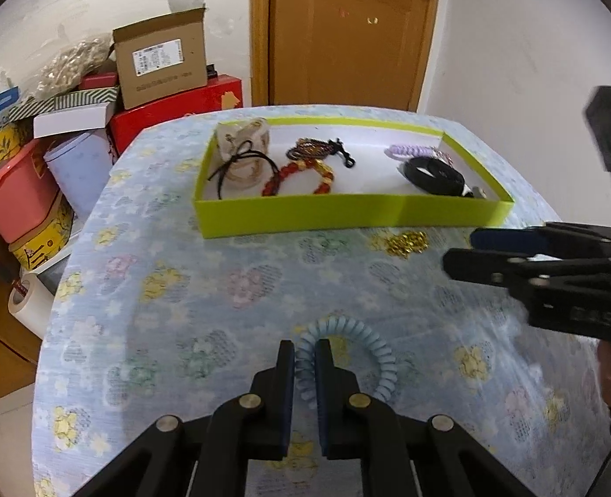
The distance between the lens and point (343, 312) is 15 cm.
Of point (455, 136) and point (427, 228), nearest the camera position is point (427, 228).
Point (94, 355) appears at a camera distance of 12 cm.
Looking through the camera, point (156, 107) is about 58 cm away.
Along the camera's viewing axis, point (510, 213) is 25 cm out.
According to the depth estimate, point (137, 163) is 27 cm from the camera.
